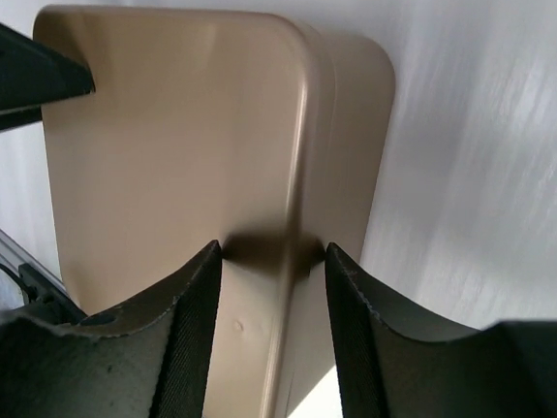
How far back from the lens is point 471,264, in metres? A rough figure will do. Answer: It's 0.16 metres away.
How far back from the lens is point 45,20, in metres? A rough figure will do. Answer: It's 0.19 metres away.
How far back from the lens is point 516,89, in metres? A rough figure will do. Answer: It's 0.13 metres away.
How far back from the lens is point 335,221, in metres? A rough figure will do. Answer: It's 0.15 metres away.
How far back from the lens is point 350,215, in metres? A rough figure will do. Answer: It's 0.16 metres away.
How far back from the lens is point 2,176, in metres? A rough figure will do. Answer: It's 0.48 metres away.
